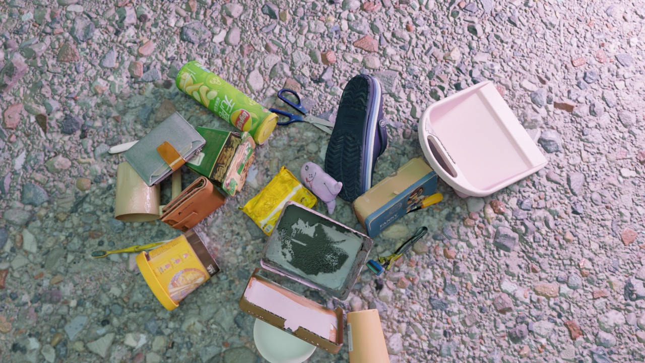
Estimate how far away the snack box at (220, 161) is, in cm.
89.9
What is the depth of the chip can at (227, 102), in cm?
94.7
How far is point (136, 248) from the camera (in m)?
0.895
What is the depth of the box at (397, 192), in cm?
89.3
